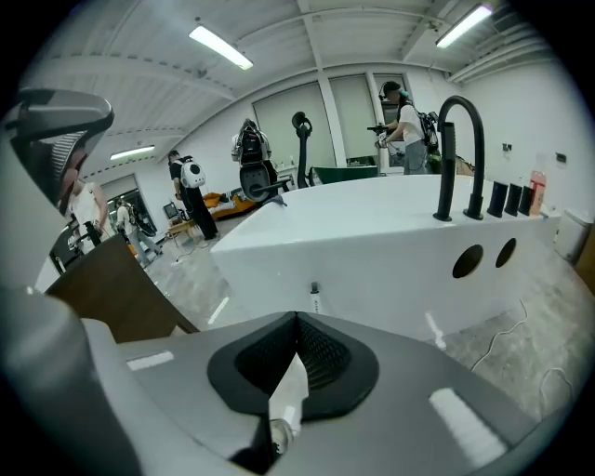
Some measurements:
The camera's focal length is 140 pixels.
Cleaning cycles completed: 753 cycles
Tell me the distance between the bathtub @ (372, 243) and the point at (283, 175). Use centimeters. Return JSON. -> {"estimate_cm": 266}
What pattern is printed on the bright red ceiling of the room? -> The ceiling is white, not red.
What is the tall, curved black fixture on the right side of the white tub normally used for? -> Dispensing water
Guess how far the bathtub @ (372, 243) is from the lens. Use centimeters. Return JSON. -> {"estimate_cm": 23}
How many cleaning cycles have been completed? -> 753 cycles
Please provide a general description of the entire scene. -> The photo shows a wide, fisheye view of a bright indoor room with white walls and fluorescent ceiling lights. A large white tub with black fittings stands in the middle, and part of a grey and black device fills the foreground. Several people, some wearing backpacks, are standing in the background.
